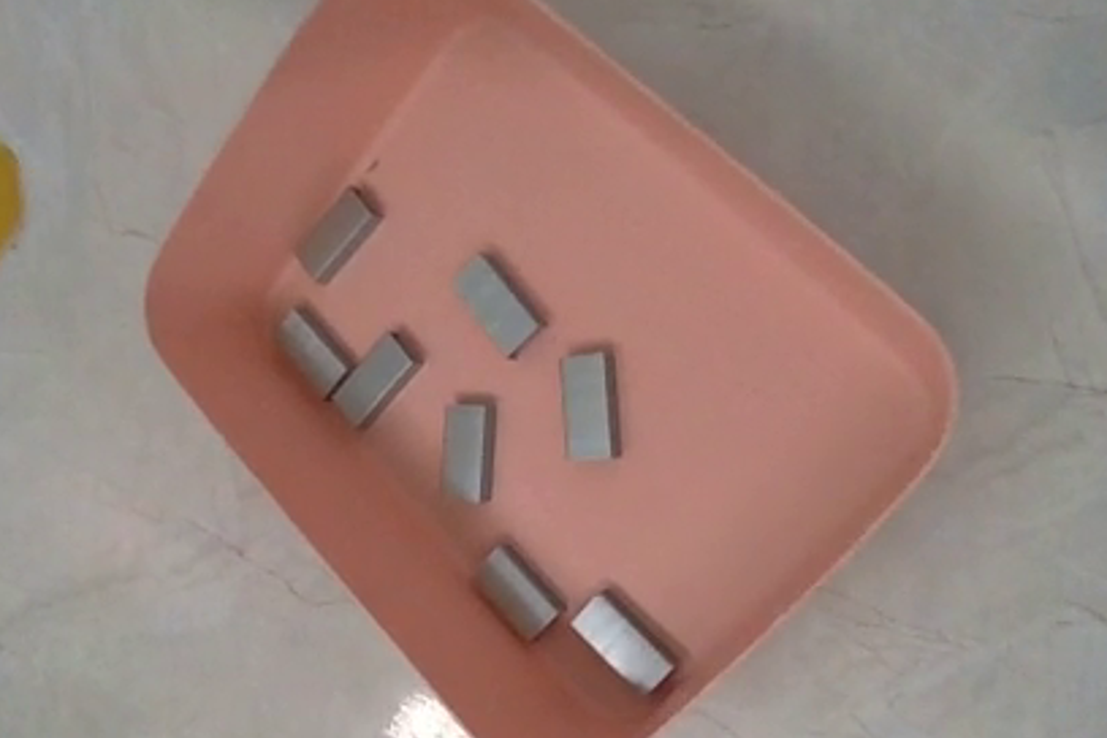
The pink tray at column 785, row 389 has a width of 18.4 cm.
